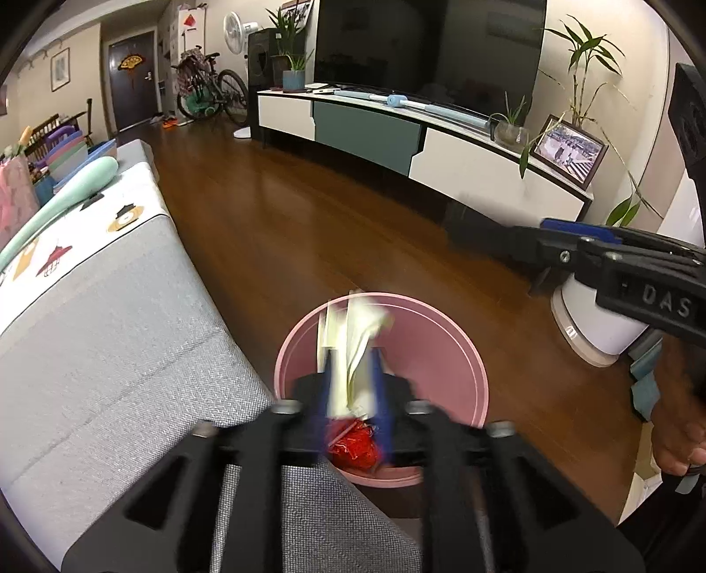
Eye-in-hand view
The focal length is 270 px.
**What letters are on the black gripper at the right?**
The letters "DAS".

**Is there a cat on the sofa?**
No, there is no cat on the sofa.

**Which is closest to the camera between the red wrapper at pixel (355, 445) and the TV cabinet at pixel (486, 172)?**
the red wrapper

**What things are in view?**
In view are a grey sofa, a pink bin with trash in it, a TV on a long cabinet, potted plants, a framed photo, a fan, a bicycle and a dark door.

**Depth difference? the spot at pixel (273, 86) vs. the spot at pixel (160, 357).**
about 1.161 m

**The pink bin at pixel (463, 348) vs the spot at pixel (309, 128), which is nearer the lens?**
the pink bin at pixel (463, 348)

